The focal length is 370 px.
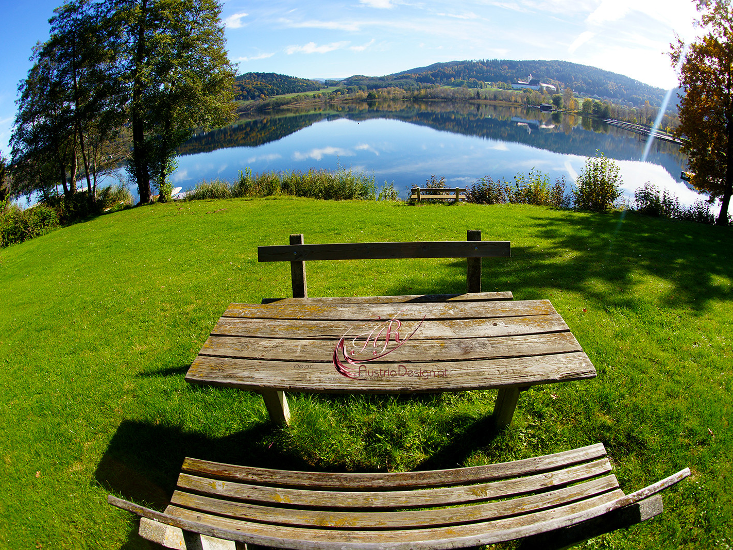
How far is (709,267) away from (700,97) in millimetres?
10505

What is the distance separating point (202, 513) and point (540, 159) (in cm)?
5797

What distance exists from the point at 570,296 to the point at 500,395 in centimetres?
336

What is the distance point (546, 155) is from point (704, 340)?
57.6 meters

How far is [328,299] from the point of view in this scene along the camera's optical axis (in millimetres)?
3541

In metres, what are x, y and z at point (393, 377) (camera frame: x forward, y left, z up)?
(2.48, -0.19, -0.69)

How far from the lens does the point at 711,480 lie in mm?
2788

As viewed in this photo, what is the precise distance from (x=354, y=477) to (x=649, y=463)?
255cm

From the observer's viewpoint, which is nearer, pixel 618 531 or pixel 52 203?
pixel 618 531

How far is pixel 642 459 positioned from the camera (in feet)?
9.83

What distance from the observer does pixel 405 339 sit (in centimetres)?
286

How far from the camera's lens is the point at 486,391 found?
395cm

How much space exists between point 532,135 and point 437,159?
35261 mm

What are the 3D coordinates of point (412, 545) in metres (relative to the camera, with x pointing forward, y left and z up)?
(1.26, -0.16, -0.93)

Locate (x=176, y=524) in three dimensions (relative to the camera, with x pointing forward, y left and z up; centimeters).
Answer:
(133, 67, -89)

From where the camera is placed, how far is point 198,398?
12.9ft

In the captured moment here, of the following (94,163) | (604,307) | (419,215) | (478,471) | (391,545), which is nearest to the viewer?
(391,545)

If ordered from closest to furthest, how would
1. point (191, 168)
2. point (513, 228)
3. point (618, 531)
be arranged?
1. point (618, 531)
2. point (513, 228)
3. point (191, 168)

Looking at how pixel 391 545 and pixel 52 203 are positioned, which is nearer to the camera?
pixel 391 545

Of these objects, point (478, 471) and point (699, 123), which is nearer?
point (478, 471)

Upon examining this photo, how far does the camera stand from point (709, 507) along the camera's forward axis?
2616 millimetres

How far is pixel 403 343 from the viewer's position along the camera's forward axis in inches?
111

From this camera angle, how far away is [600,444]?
2378 millimetres
